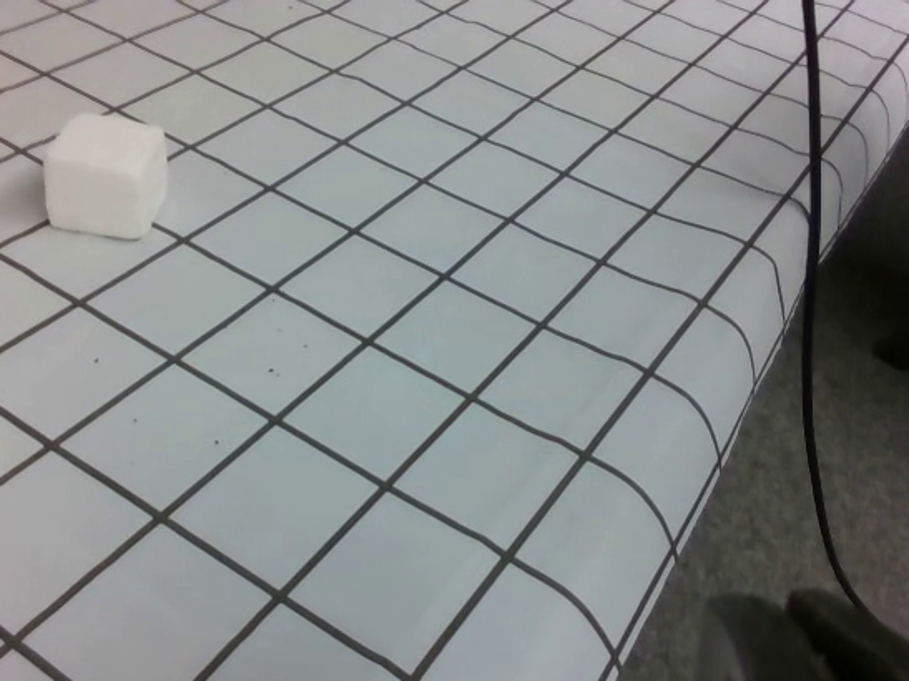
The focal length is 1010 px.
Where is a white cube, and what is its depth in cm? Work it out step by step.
Location: (107, 161)
Edges: (46, 166), (166, 183)
Size in pixels = sqrt((166 - 46)**2 + (183 - 166)**2) = 121 px
Actual size ~ 4.4 cm
Distance = focal length * actual size / size in pixels = 1010 * 4.4 / 121 = 36.7 cm
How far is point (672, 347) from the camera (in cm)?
35.8
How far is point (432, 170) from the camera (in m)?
0.430
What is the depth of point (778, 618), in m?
0.105
